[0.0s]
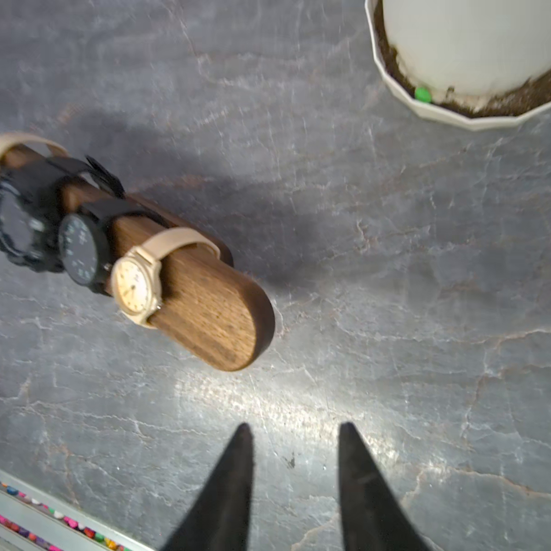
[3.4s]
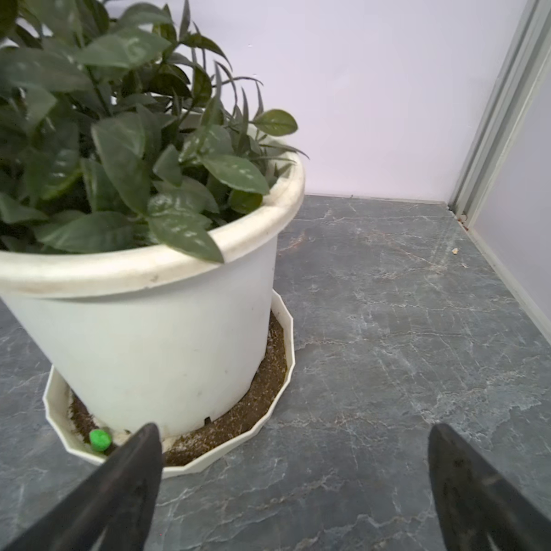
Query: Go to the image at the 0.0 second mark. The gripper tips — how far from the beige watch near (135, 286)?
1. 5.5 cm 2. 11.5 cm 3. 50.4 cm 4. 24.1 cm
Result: 2
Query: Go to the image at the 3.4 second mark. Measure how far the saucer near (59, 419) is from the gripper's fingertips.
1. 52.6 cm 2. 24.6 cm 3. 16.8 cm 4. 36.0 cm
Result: 3
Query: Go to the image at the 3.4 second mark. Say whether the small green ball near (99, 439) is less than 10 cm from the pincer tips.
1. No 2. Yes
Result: 1
